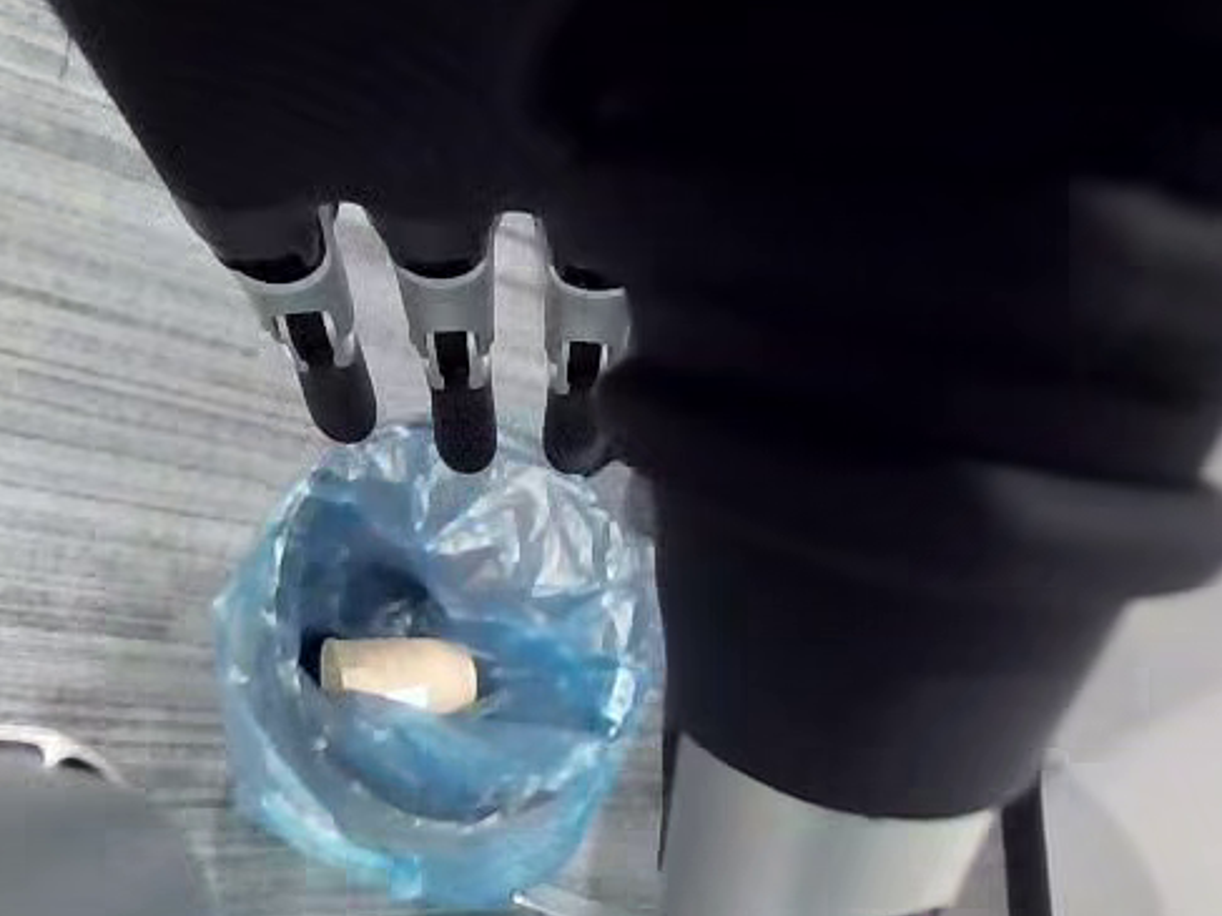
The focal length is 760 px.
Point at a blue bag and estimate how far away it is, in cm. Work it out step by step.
Position in the image: (462, 809)
Opposite edges: (246, 557), (618, 760)
Apparent span = √((618 − 246)² + (760 − 557)²) = 424 px
Physical span ≈ 21.7 cm
Distance from the camera = focal length × physical span ÷ apparent span = 760 × 21.7 ÷ 424 = 38.9 cm
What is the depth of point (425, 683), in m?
0.490
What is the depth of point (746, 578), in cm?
6.5
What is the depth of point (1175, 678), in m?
0.828
